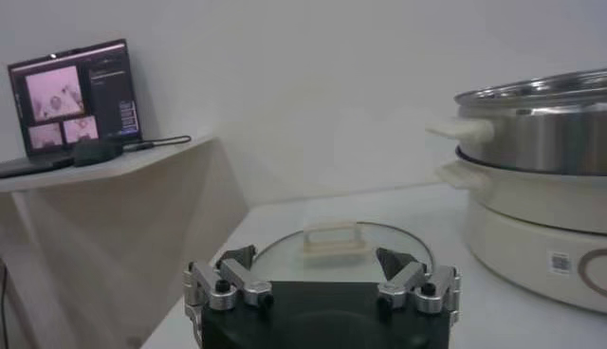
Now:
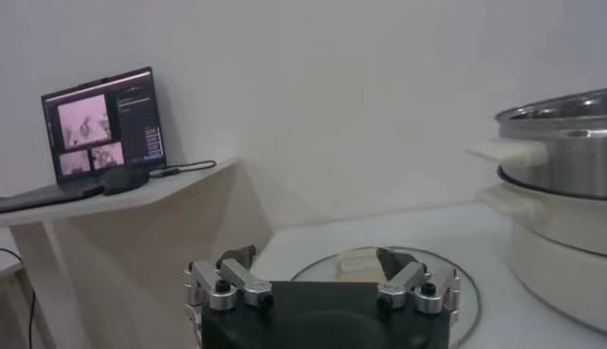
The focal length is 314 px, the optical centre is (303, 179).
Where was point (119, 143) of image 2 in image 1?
[92, 117]
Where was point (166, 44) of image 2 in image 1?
[141, 14]
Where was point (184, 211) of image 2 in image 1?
[161, 186]
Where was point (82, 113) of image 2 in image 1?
[52, 84]
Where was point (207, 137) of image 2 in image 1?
[183, 113]
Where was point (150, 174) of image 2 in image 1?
[124, 148]
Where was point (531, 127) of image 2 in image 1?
[485, 106]
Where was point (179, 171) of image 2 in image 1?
[154, 145]
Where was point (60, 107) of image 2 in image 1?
[28, 78]
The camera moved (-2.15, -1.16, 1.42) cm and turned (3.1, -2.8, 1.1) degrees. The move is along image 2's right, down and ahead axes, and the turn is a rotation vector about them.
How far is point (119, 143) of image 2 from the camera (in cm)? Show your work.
Same point in image 1: (92, 117)
Lens distortion: small
With the camera's turn undone = (92, 117) rotated by (-3.1, 2.8, -1.1) degrees = (114, 140)
Shift in x = 114 - 119 = -5 px, too small to triangulate
Estimated depth ≈ 84.3 cm
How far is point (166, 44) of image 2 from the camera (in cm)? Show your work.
Same point in image 1: (141, 14)
Lens distortion: small
With the camera's turn undone = (141, 14) rotated by (-3.1, 2.8, -1.1) degrees = (161, 41)
Shift in x = 161 - 166 = -5 px, too small to triangulate
Estimated depth ≈ 80.5 cm
